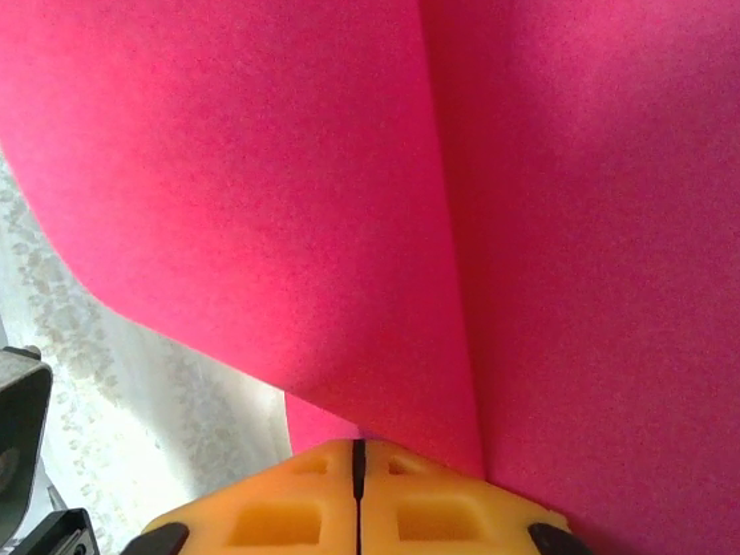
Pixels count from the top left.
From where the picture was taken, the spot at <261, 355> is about 0.08 meters away.
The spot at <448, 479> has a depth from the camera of 0.07 meters.
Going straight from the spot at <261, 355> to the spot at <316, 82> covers 0.04 meters.
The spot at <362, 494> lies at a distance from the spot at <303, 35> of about 0.06 meters.
